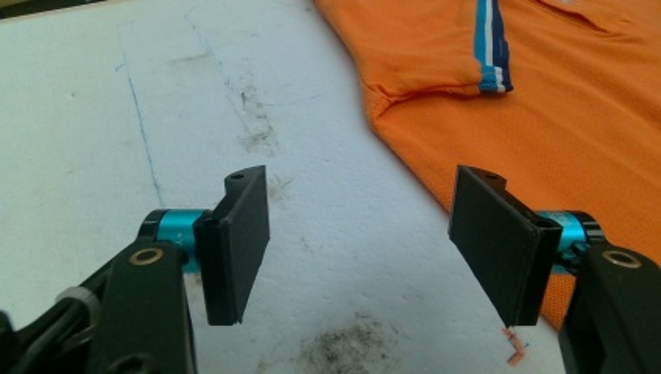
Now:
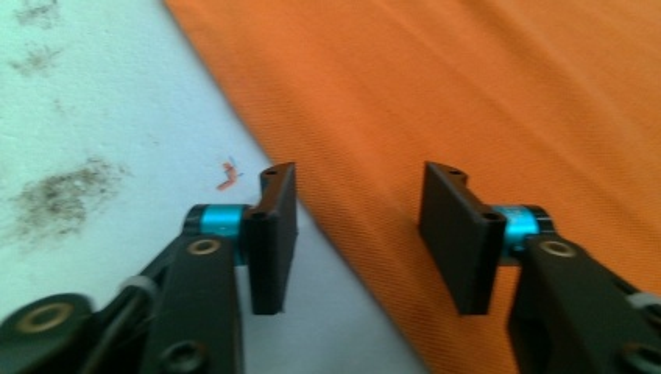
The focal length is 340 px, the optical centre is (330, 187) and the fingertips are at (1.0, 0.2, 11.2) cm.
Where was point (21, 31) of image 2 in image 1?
[249, 159]
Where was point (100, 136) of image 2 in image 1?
[359, 284]
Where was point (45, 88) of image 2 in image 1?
[287, 222]
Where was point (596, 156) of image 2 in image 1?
out of view
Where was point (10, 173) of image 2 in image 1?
[282, 326]
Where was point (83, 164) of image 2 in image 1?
[352, 319]
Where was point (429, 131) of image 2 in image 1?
out of view
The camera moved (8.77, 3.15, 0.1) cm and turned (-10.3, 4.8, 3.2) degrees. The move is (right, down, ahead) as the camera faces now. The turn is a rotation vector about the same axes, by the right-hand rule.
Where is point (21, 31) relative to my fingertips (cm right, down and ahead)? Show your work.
In image 1: (249, 159)
Lens distortion: small
Without the rotation = (249, 159) rotated by (10.3, -4.8, -3.2) degrees = (212, 100)
Parallax in x = 212 - 21 = 191 px
Pixels from centre = 212 - 330 = -118 px
Depth = (focal length · move right - pixels from centre · move ahead) / parallax = (340 · 8.77 - (-118) · 0.1) / 191 = (2981.8 - (-11.8)) / 191 = 2993.6 / 191 = 15.7 cm
Right of the camera = (x - centre x) · depth / focal length = (21 - 330) · 15.7 / 340 = -14.3 cm
Down from the camera = (y - centre y) · depth / focal length = (31 - 187) · 15.7 / 340 = -7.2 cm
Offset = (right, down, depth) - fingertips = (-14.3, -7.2, 15.7) - (1.0, 0.2, 11.2) = (-15.3, -7.4, 4.5) cm
Between the fingers? no
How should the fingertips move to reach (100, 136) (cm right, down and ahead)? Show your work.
In image 1: (359, 284)
Lens distortion: small
Without the rotation = (359, 284) rotated by (10.3, -4.8, -3.2) degrees = (333, 219)
Parallax in x = 333 - 100 = 233 px
Pixels from centre = 333 - 330 = 3 px
Depth = (focal length · move right - pixels from centre · move ahead) / parallax = (340 · 8.77 - 3 · 0.1) / 233 = (2981.8 - 0.3) / 233 = 2981.5 / 233 = 12.8 cm
Right of the camera = (x - centre x) · depth / focal length = (100 - 330) · 12.8 / 340 = -8.7 cm
Down from the camera = (y - centre y) · depth / focal length = (136 - 187) · 12.8 / 340 = -1.9 cm
Offset = (right, down, depth) - fingertips = (-8.7, -1.9, 12.8) - (1.0, 0.2, 11.2) = (-9.7, -2.1, 1.6) cm
Between the fingers? no
